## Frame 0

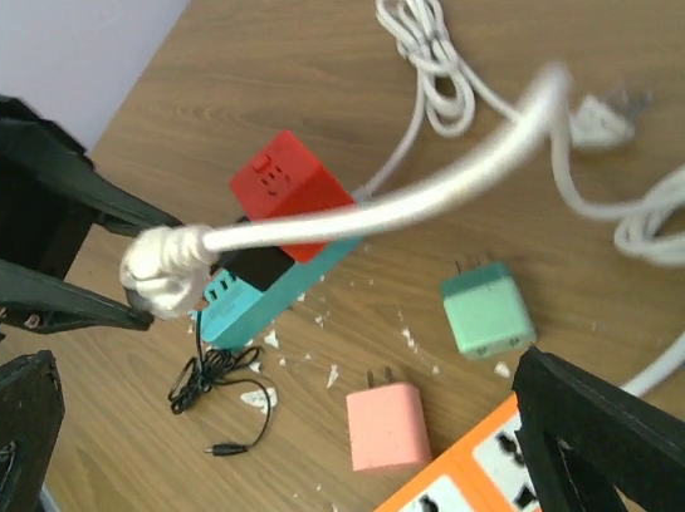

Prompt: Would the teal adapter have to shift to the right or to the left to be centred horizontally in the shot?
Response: left

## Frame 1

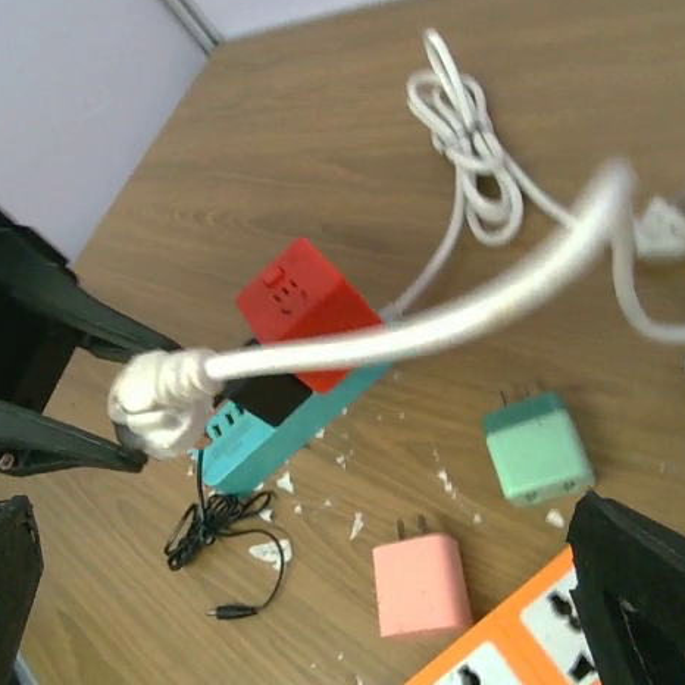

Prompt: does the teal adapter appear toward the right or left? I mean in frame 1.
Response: right

